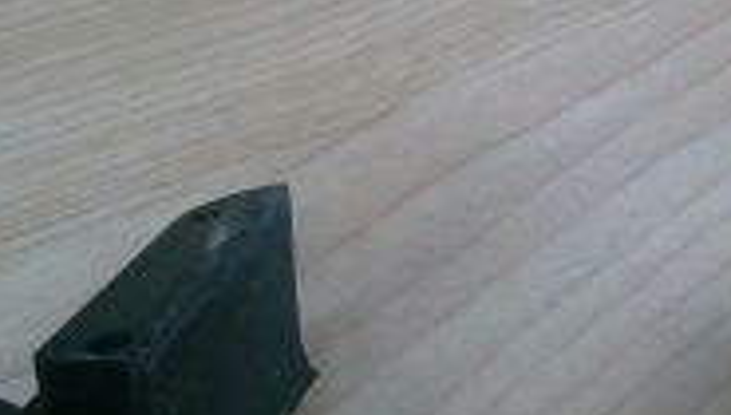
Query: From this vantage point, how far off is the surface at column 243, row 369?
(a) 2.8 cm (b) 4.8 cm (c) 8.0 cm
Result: (c) 8.0 cm
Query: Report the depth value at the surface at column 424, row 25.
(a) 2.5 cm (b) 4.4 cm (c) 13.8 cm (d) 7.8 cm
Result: (c) 13.8 cm
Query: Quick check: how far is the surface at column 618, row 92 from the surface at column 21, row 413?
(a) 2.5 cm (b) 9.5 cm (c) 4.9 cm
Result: (b) 9.5 cm
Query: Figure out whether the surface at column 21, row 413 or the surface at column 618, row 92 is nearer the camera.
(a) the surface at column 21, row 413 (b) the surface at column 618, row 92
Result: (a) the surface at column 21, row 413
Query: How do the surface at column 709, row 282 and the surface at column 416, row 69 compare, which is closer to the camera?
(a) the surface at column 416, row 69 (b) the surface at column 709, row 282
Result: (b) the surface at column 709, row 282
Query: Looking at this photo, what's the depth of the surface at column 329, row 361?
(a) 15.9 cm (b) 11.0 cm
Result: (b) 11.0 cm
